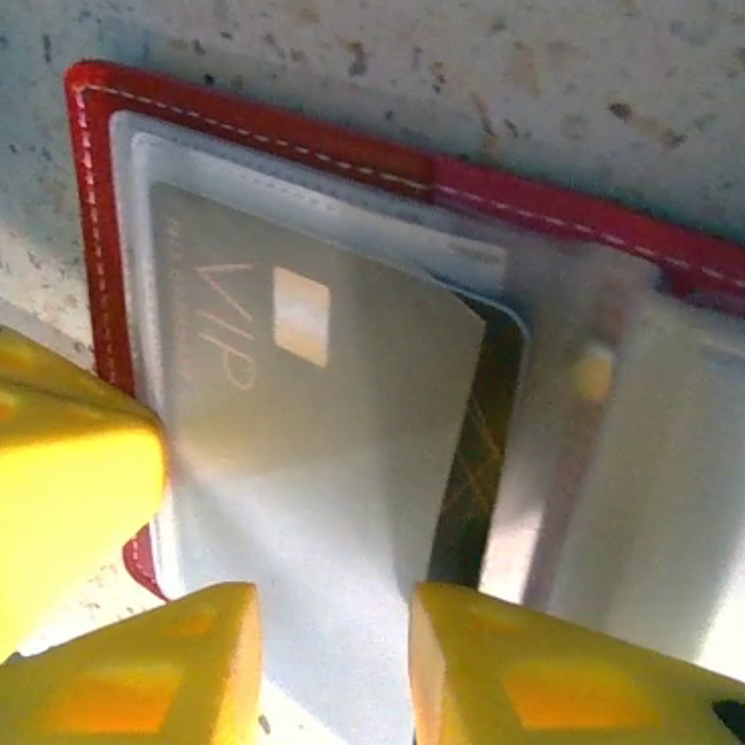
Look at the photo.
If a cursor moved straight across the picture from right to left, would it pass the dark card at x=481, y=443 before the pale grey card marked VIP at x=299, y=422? yes
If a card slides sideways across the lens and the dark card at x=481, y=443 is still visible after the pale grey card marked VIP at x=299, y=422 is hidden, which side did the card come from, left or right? left
